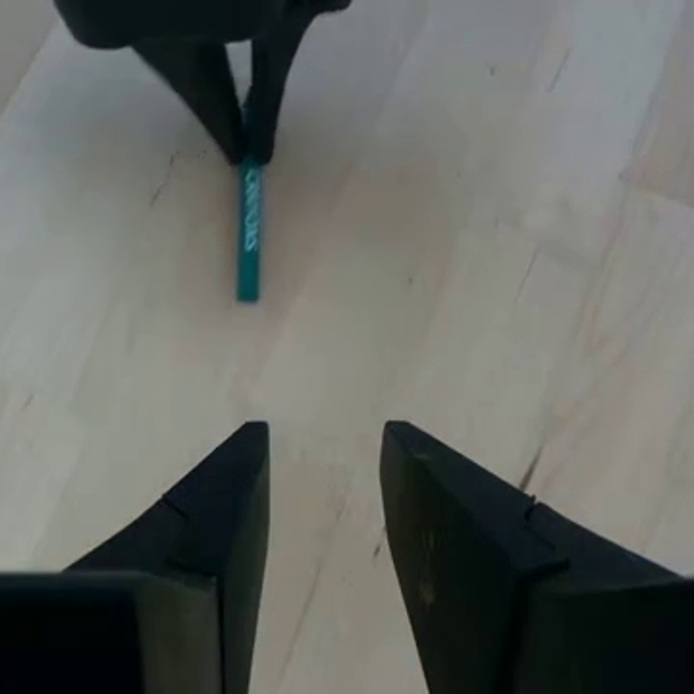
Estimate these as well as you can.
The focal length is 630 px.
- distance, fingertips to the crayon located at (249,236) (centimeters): 14.1
